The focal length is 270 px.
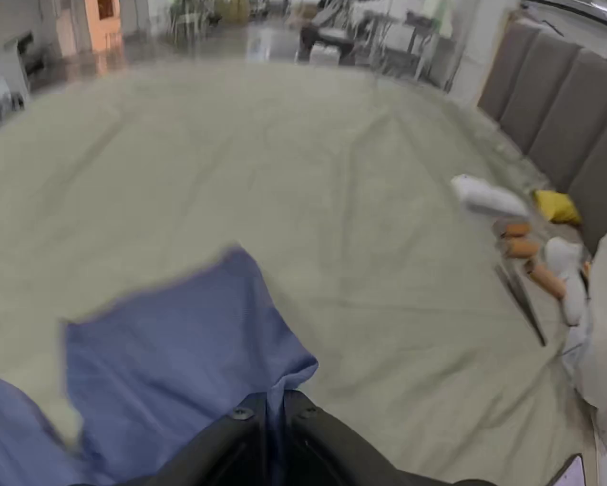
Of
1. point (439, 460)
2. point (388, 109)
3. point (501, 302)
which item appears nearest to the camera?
point (439, 460)

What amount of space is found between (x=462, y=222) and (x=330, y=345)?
0.230 m

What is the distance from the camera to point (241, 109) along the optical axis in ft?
1.366

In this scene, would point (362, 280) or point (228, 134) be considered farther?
point (228, 134)

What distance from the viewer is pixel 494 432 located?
147 mm

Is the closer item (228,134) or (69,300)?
(69,300)

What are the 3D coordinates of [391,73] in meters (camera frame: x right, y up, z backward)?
(1.188, 2.251, -3.070)

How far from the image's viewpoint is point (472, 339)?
200 mm

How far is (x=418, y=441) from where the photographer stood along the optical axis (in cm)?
14.3

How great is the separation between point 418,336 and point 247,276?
0.475ft

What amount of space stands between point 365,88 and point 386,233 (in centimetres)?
49.0

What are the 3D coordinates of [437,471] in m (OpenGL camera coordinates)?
(0.100, -0.154, -0.129)

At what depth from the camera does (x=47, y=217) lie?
0.225 metres

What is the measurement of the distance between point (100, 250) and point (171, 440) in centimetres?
18.5

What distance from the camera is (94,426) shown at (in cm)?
10.8

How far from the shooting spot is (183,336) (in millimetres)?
157

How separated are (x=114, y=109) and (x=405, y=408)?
64.5 centimetres

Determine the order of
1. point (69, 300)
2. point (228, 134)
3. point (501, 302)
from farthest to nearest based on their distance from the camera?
point (228, 134)
point (501, 302)
point (69, 300)

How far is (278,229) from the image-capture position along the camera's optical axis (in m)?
0.248

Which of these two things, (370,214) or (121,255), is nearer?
(121,255)

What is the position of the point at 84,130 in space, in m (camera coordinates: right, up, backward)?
(-0.386, 0.220, -0.359)

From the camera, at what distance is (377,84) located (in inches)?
25.28

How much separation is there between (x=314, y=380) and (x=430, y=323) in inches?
4.34
